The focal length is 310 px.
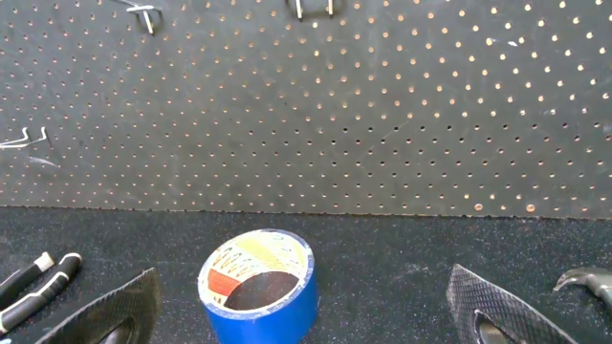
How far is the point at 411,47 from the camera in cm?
28.1

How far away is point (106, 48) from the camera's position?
32.8 cm

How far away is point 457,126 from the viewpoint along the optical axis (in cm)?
30.4

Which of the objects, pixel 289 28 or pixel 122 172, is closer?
pixel 289 28

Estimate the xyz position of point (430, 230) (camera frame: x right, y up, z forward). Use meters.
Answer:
(0.134, -0.059, 0.331)

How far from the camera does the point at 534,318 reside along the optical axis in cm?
6.9

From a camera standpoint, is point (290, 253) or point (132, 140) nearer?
point (290, 253)

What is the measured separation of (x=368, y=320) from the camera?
0.817 feet

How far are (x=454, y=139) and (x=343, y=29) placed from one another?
0.497ft

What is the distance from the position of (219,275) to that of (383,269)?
0.148 meters

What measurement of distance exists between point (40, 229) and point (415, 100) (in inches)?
18.75

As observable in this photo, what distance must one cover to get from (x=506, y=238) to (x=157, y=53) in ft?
1.316

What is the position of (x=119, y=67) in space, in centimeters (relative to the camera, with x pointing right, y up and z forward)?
(-20.0, 11.6, 33.5)

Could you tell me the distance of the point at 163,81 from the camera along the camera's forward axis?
0.333 m

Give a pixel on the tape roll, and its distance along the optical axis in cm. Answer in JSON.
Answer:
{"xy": [258, 286], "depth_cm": 28.6}

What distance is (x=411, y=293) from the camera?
10.48 inches

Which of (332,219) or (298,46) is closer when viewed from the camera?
(298,46)

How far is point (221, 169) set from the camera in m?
0.370
